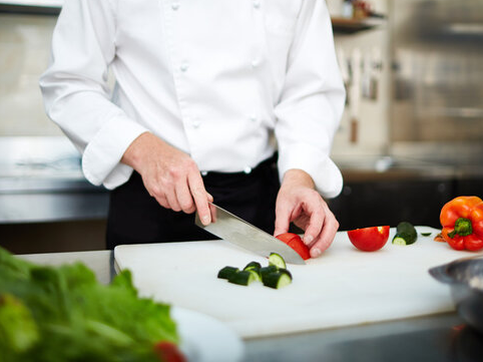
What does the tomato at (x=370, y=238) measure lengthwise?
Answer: 0.2 ft
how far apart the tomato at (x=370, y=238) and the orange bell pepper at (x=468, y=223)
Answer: 0.6 ft
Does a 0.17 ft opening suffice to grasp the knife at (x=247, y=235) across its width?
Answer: Yes
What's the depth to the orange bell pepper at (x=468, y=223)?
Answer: 4.5 ft
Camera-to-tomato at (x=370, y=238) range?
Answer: 4.4 ft
